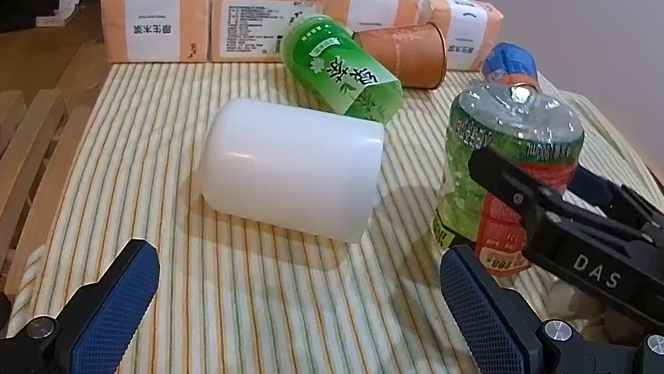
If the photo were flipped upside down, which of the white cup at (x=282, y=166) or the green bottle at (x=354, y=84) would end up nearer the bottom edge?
The green bottle.
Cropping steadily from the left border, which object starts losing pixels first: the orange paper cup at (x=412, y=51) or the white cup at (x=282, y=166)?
The white cup.
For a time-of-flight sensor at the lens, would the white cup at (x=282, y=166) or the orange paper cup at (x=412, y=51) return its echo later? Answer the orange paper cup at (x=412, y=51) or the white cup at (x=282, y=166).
The orange paper cup.
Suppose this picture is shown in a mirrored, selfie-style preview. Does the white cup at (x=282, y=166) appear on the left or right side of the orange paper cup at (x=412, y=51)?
Right.
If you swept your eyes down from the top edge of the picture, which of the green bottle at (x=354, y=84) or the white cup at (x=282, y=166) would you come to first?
The green bottle.
